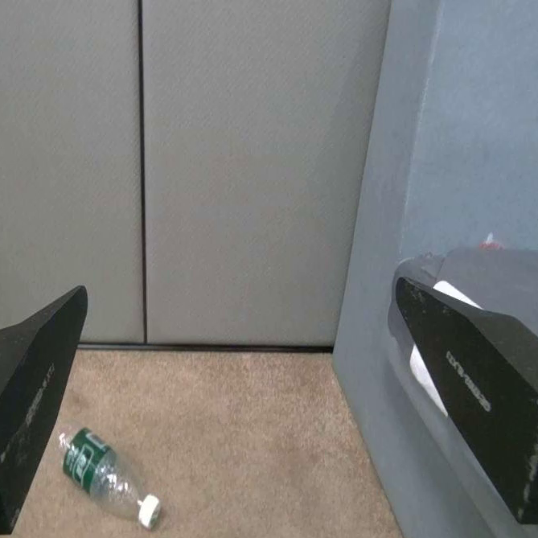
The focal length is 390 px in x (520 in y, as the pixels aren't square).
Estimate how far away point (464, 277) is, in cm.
46.5
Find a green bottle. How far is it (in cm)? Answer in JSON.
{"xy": [106, 477], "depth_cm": 55.4}
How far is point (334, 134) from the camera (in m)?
0.691
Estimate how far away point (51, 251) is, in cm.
73.9
